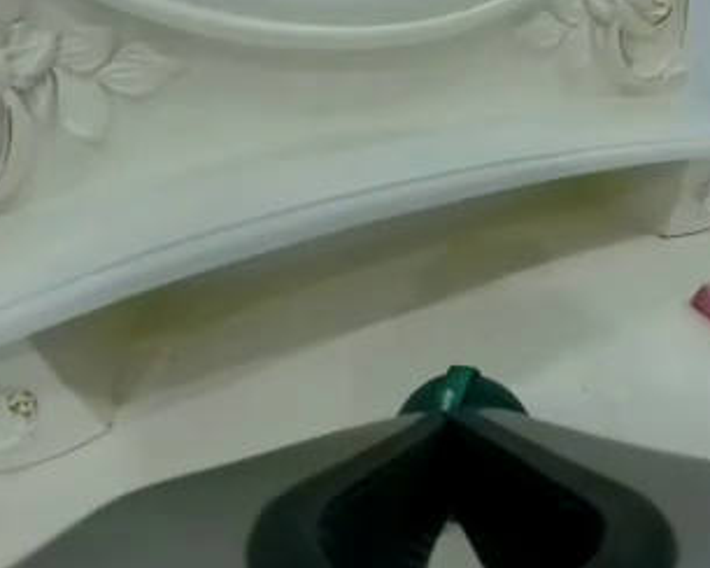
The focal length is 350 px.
Report the depth value at the raised shelf at <285, 199>. Reply in plain English.
Answer: I'd say 135 millimeters.
Depth ordering question: the spot at pixel <594, 422> in front of the spot at pixel <206, 394> relative to the camera? (yes/no)
Answer: yes
Judging from the image, how far is the raised shelf at <285, 199> from the spot at pixel <268, 385>? Reply in plain English.
Answer: That's roughly 99 millimeters.
